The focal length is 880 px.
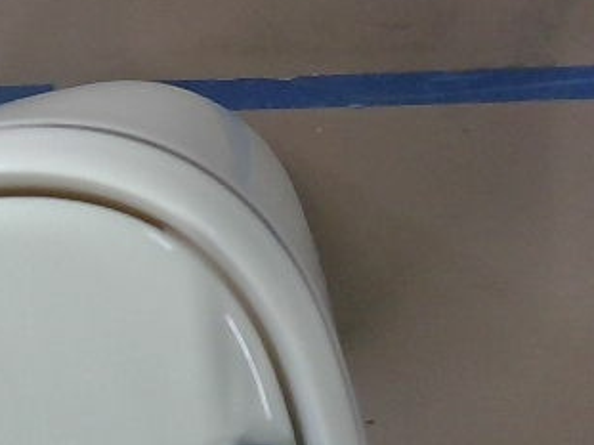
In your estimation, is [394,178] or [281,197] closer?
[281,197]

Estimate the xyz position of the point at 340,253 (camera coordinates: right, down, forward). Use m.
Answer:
(0.014, 0.010, 0.282)

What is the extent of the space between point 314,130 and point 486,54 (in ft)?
0.182

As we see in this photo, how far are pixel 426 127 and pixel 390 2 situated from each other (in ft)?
0.128

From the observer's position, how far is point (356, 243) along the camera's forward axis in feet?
0.923

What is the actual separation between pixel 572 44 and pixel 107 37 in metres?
0.138

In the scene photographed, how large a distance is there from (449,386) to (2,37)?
0.180 metres

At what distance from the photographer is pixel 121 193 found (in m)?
0.135

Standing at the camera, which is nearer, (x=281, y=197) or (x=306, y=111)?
(x=281, y=197)

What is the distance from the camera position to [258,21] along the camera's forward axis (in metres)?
0.262

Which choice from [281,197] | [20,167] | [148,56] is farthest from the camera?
[148,56]

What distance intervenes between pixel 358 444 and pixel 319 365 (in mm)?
18

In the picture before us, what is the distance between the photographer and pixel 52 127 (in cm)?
14.2

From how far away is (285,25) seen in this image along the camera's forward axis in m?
0.263

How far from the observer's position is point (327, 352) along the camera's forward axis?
15.3 cm

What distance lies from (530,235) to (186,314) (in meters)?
0.167

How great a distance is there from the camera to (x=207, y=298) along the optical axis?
0.140m

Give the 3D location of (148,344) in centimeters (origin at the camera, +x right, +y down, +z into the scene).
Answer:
(-2.4, 2.0, 14.1)

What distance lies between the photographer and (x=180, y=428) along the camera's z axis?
14.6cm

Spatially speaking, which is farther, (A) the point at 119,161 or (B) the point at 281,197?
(B) the point at 281,197

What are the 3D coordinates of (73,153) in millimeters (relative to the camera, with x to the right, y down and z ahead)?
(-35, -11, 136)

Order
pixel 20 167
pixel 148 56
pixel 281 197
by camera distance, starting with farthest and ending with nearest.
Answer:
pixel 148 56 > pixel 281 197 > pixel 20 167

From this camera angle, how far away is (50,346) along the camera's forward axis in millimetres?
140
